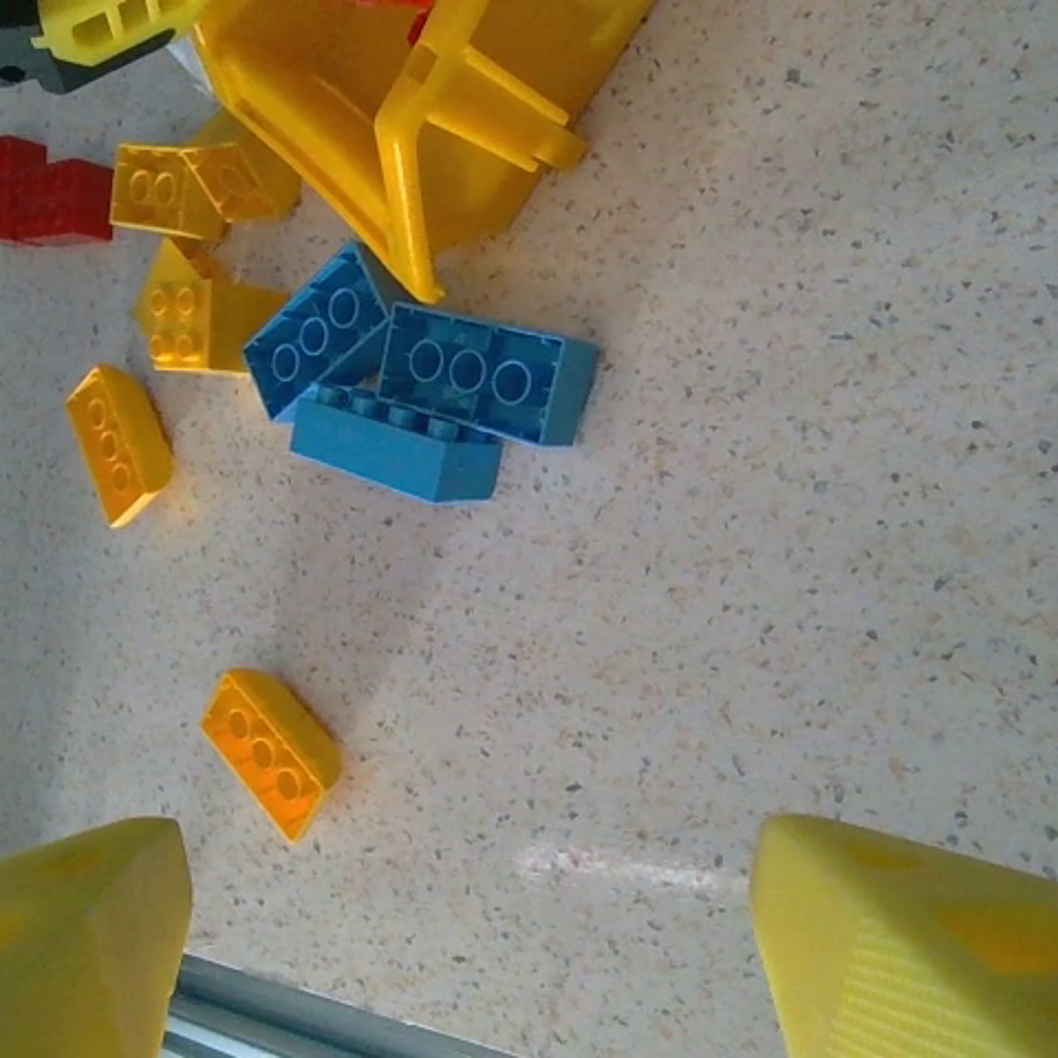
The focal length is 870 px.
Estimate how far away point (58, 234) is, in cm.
38.4
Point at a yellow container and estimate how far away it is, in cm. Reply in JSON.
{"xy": [430, 137], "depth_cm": 21.3}
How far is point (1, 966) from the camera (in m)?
0.061
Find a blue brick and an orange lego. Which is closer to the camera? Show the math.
Blue brick: pixel (435, 461), depth ≈ 25.6 cm
Orange lego: pixel (126, 450), depth ≈ 36.4 cm
Depths: 25.6 < 36.4
Closer to the camera: blue brick
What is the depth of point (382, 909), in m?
0.326
